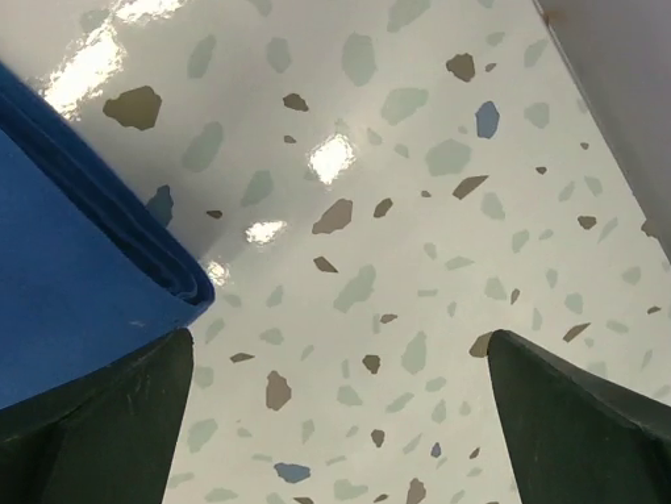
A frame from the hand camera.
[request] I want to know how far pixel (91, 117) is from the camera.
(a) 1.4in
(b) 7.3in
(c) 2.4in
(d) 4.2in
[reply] (b) 7.3in
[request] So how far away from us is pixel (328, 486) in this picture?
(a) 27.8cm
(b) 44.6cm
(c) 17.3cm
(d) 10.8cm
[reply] (a) 27.8cm
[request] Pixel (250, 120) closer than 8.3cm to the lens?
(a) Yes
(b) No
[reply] (b) No
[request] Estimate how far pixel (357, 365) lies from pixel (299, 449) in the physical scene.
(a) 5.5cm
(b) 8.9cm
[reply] (a) 5.5cm
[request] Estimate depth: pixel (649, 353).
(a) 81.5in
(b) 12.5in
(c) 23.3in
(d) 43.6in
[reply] (b) 12.5in
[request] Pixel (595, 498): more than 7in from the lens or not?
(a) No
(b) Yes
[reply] (a) No
